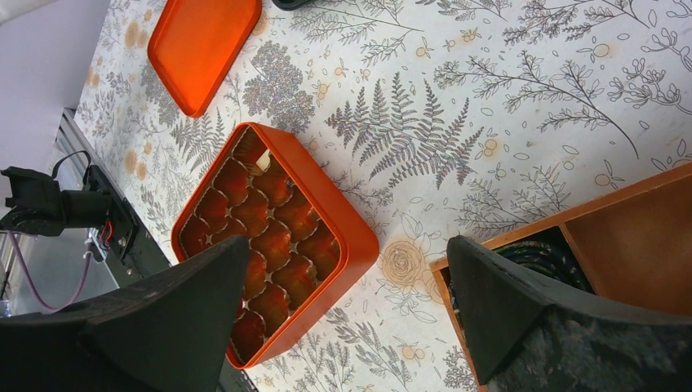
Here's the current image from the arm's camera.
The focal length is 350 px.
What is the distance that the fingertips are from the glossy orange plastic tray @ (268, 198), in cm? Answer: 22.2
